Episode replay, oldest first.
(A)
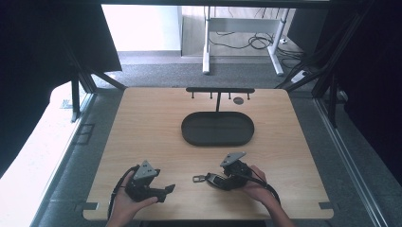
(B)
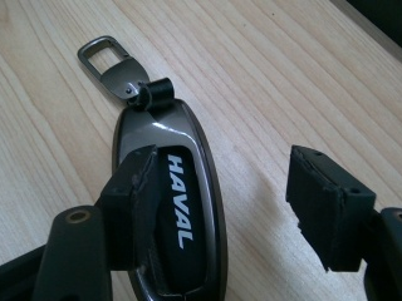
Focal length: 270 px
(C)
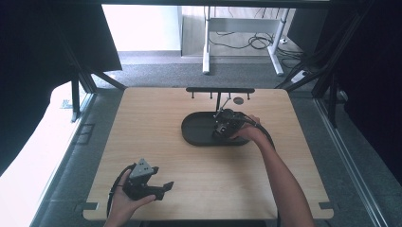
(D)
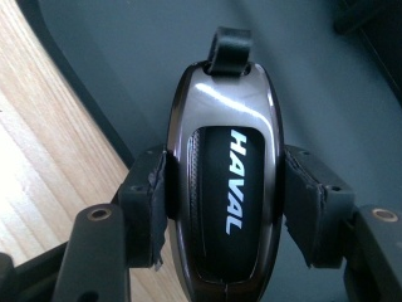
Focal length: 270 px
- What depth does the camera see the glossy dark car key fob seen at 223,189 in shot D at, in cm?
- 9 centimetres.
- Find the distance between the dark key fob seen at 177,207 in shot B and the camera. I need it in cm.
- 11 centimetres.
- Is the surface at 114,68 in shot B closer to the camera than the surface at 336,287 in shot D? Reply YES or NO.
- YES.
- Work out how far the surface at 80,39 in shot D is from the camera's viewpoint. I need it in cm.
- 14 centimetres.
